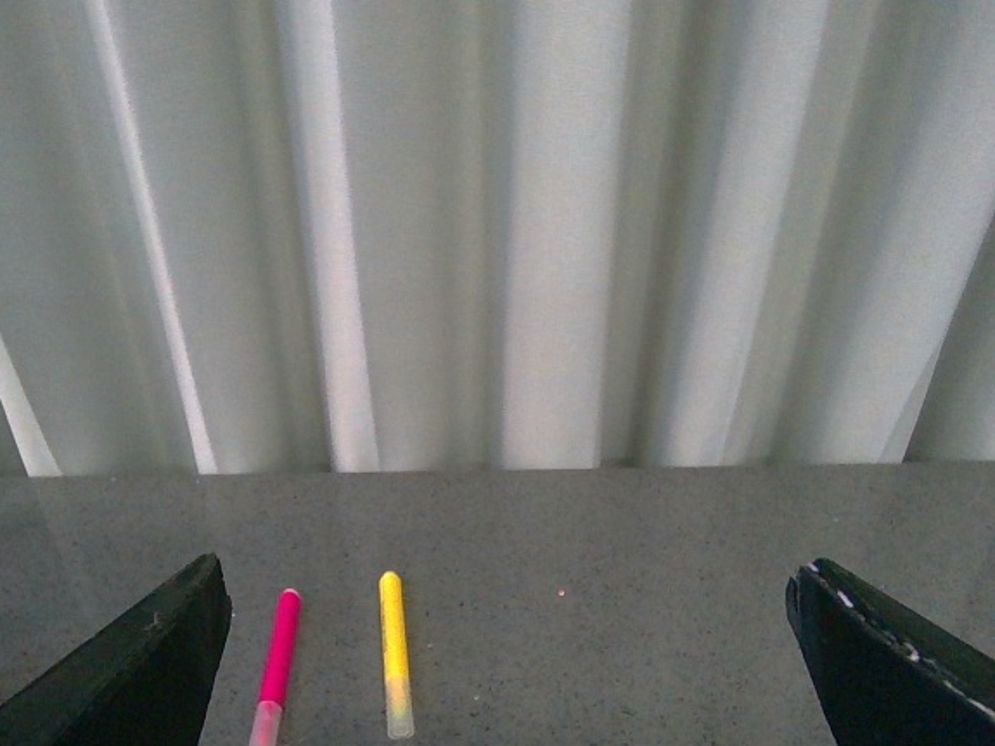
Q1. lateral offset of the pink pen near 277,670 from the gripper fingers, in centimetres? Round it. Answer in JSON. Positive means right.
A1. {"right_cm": -11}

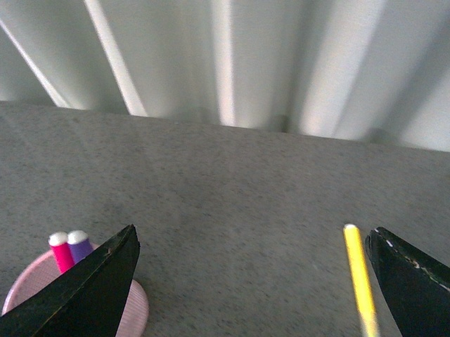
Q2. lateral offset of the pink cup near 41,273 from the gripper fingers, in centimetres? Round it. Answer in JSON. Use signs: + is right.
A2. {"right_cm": -17}

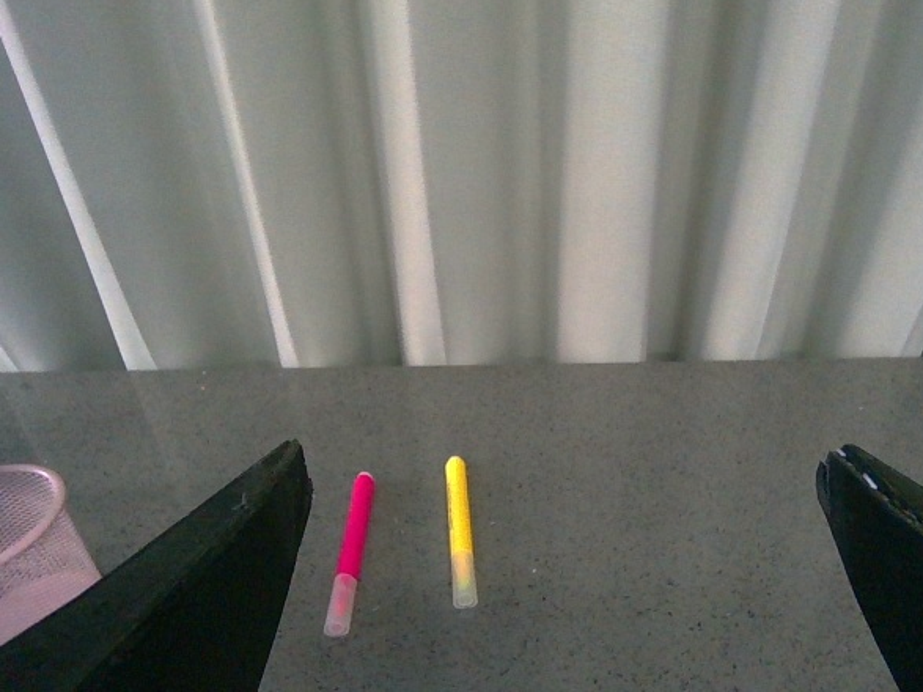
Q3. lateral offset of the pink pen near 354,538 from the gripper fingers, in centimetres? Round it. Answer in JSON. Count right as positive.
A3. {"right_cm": -11}

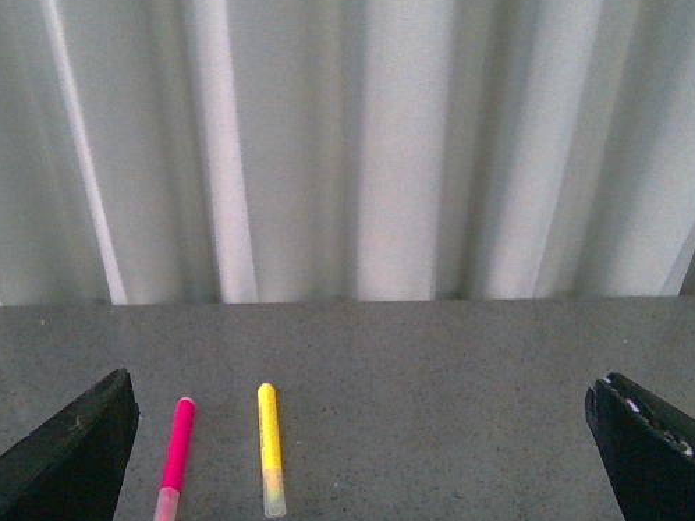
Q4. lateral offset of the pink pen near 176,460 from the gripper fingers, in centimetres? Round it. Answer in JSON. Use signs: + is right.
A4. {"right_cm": -11}

